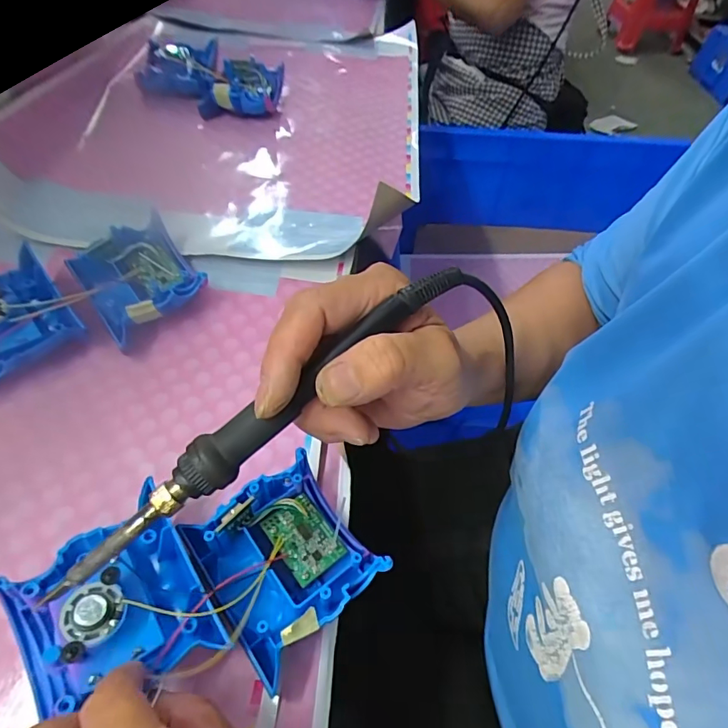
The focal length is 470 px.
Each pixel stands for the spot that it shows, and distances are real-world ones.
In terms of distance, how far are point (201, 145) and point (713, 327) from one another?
0.490 metres

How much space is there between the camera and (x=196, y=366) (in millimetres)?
349

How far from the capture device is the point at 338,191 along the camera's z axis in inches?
18.26

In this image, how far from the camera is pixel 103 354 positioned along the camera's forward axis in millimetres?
348

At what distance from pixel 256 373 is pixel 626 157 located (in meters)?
0.782

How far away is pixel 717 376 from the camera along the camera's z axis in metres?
0.187

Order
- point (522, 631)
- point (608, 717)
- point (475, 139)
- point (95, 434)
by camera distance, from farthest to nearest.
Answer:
point (475, 139) > point (95, 434) > point (522, 631) > point (608, 717)

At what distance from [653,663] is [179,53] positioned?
2.196ft

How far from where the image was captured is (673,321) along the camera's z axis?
21.1 centimetres

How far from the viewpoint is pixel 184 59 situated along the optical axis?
0.532 metres

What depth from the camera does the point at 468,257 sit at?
98.3 cm

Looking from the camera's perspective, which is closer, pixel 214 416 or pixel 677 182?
pixel 677 182

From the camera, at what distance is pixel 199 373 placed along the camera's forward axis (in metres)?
0.346

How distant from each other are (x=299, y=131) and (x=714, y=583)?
0.524 metres

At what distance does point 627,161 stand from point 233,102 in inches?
26.22

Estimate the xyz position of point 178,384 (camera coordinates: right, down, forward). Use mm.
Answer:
(-134, 15, 340)

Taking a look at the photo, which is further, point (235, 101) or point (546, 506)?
point (235, 101)

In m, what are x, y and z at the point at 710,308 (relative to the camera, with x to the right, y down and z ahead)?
(0.145, -0.023, 0.196)

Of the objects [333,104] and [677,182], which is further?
[333,104]

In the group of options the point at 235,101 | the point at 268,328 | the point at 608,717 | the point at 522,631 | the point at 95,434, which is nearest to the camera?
the point at 608,717

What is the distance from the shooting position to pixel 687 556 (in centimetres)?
18.8

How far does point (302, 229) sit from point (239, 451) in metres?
0.272

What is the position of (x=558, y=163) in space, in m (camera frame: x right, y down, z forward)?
(0.335, -0.346, 0.812)
